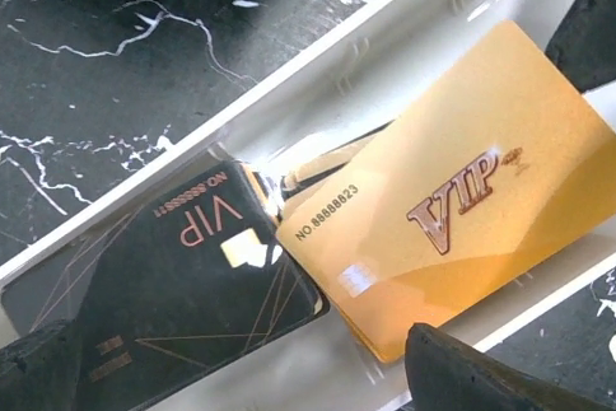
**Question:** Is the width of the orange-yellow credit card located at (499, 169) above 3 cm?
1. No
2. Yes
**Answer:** 2

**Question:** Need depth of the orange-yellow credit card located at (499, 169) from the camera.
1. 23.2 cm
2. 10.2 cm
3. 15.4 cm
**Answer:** 3

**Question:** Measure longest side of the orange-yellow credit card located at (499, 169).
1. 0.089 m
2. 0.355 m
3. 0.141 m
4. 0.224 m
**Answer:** 1

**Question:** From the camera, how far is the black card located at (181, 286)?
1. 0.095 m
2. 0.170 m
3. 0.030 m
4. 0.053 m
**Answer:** 2

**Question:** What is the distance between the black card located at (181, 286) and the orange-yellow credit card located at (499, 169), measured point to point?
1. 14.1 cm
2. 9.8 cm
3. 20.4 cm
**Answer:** 2

